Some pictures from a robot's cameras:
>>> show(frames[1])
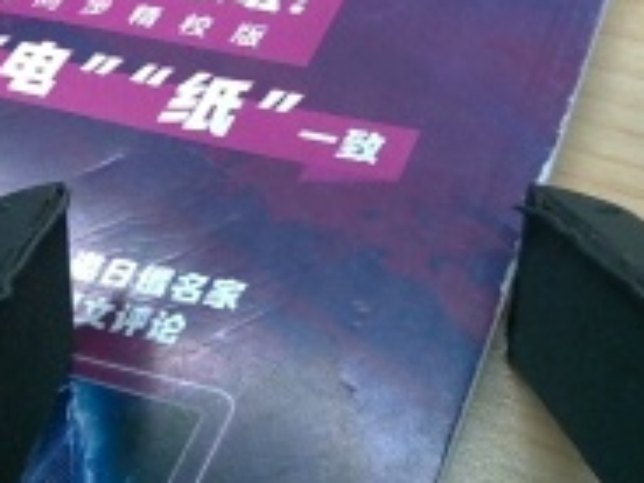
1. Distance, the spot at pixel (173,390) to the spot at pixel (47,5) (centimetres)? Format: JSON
{"result_cm": 7.8}
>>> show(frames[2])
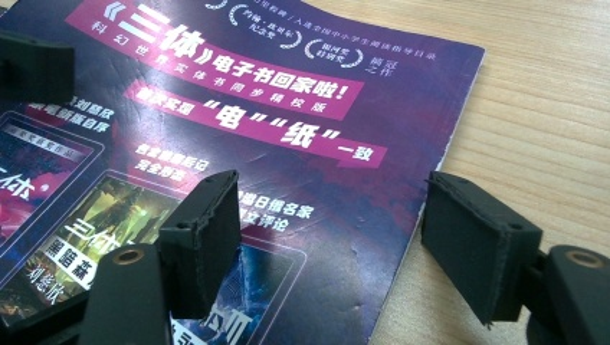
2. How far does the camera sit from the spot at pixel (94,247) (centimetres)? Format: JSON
{"result_cm": 10.8}
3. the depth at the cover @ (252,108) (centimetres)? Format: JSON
{"result_cm": 13.5}
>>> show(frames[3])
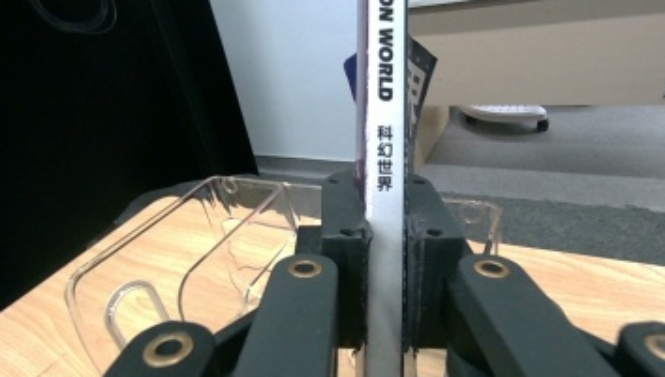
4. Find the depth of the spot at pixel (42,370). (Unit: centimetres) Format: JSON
{"result_cm": 39.5}
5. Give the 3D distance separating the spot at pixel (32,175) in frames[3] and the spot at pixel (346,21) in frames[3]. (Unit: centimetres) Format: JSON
{"result_cm": 117.4}
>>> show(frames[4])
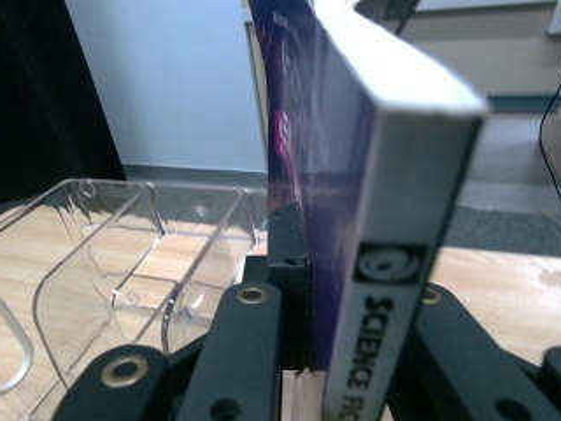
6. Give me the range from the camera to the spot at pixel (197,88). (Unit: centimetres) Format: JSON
{"result_cm": 154.9}
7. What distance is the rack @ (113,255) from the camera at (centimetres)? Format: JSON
{"result_cm": 30.8}
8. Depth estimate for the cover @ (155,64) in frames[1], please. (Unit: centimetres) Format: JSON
{"result_cm": 12.6}
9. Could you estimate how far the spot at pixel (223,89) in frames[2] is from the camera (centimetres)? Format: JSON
{"result_cm": 14.4}
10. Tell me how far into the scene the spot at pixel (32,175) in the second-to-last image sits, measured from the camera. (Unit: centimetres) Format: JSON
{"result_cm": 132.3}
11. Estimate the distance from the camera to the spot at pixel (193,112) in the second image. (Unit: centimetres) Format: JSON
{"result_cm": 13.8}
